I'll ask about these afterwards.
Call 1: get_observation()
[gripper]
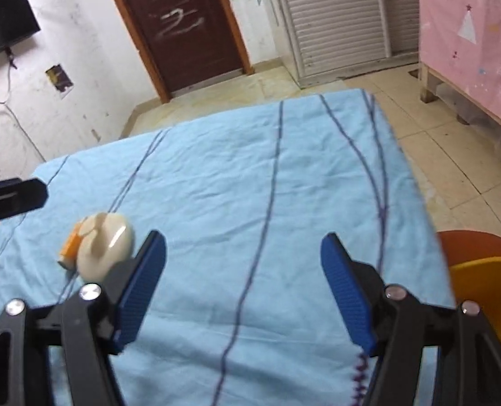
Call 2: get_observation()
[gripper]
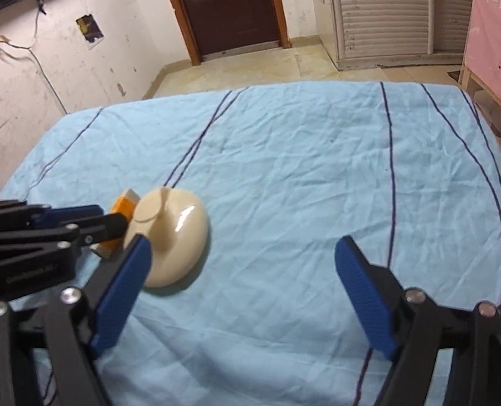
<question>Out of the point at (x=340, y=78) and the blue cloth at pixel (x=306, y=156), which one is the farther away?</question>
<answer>point at (x=340, y=78)</answer>
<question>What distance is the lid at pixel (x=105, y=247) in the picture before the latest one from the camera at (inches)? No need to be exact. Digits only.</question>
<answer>8</answer>
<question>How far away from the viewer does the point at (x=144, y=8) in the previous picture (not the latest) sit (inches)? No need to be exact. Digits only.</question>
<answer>71</answer>
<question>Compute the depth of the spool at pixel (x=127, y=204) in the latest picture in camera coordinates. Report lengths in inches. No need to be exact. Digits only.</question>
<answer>8</answer>
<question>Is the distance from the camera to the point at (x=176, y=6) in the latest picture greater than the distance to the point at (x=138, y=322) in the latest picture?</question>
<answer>Yes</answer>
